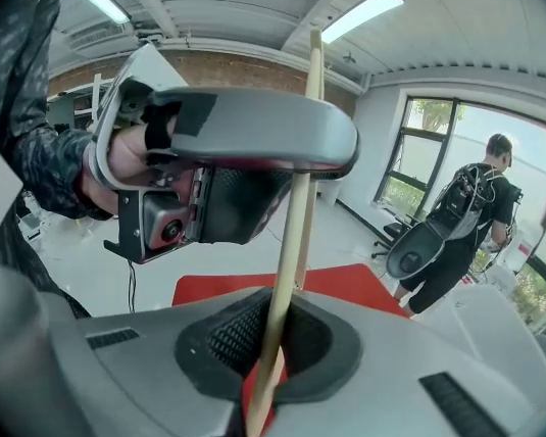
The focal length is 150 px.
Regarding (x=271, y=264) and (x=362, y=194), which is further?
(x=362, y=194)

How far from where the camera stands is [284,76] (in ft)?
7.553

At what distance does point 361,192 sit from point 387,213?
2.235 feet

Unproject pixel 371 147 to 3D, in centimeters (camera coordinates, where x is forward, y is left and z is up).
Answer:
(255.1, -195.6, 138.8)

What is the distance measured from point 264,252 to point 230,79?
3028 millimetres

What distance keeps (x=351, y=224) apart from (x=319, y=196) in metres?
1.260

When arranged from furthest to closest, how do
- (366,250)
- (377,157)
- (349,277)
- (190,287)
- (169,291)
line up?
1. (377,157)
2. (366,250)
3. (169,291)
4. (349,277)
5. (190,287)

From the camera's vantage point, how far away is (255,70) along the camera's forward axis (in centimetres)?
216.1

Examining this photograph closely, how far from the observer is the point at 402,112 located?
196.8 cm

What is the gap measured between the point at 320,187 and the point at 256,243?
105.03 inches

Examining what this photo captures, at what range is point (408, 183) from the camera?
2.177 m

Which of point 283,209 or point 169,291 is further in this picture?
point 283,209

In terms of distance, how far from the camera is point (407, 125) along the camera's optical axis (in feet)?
6.603

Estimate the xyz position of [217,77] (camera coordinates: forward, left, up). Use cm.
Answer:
(208.6, 101.5, 254.4)

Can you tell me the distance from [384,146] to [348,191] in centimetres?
120.4

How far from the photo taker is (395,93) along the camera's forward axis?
1.838m

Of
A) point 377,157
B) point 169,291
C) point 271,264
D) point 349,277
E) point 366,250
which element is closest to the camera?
point 349,277

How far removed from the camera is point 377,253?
1.893 metres

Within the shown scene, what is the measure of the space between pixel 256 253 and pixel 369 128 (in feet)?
10.497

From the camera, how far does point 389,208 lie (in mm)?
2585

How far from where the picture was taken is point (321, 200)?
3.559 meters

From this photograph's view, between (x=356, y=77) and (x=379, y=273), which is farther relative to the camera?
(x=356, y=77)

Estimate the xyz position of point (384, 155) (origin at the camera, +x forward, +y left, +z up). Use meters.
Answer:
(2.365, -2.076, 1.155)
